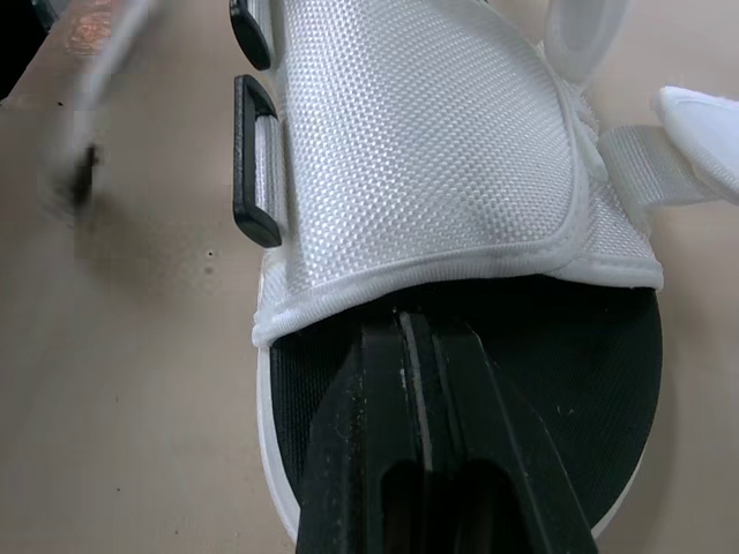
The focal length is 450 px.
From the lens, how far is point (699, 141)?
4.53 inches

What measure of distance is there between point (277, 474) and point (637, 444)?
0.269 feet

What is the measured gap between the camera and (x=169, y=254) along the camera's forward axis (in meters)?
0.14

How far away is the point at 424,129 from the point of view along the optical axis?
9.3 centimetres

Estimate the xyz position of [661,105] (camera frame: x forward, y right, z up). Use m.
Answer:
(0.127, 0.083, 0.048)

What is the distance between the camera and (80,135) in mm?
167

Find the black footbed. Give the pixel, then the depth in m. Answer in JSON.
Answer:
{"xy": [601, 380], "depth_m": 0.104}

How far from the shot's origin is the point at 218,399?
0.12m

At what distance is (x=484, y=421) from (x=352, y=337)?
0.123ft

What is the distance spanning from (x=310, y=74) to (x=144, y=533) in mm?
111

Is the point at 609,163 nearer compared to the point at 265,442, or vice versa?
the point at 265,442

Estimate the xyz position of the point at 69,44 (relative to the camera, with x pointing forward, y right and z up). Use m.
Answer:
(0.196, -0.132, 0.100)

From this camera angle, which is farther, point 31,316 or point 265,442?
point 31,316

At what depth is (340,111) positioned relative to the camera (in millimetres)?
96

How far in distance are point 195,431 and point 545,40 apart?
14.7 cm

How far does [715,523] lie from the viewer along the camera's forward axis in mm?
113

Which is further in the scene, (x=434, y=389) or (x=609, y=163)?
(x=609, y=163)

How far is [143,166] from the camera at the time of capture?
162mm
